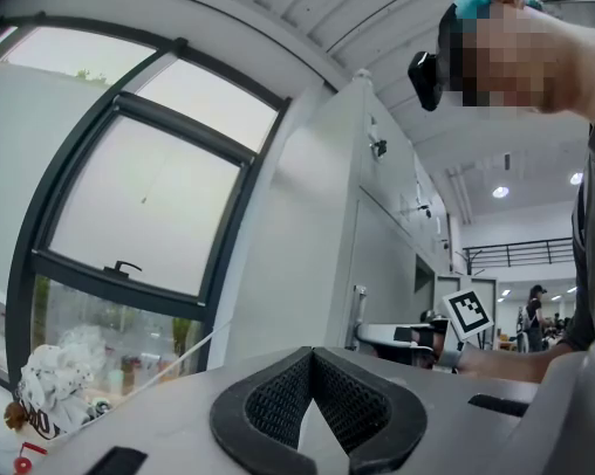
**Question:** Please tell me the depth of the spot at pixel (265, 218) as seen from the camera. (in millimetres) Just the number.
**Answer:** 576

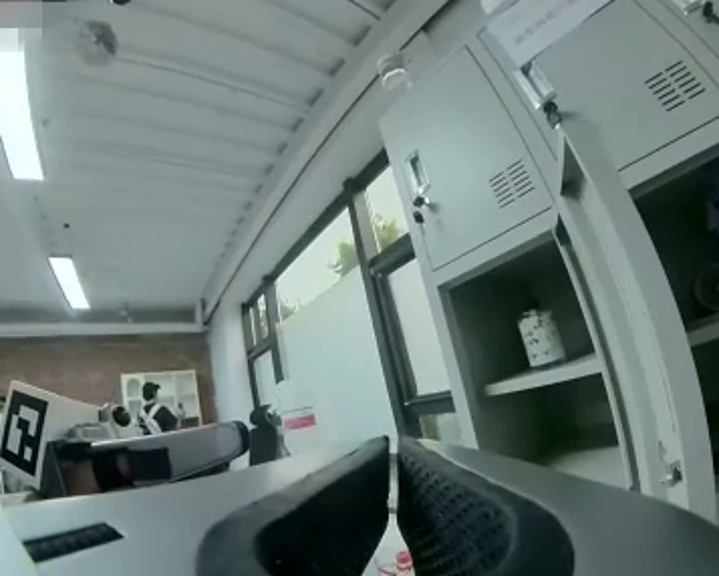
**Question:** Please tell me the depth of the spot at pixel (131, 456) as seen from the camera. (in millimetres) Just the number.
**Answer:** 168

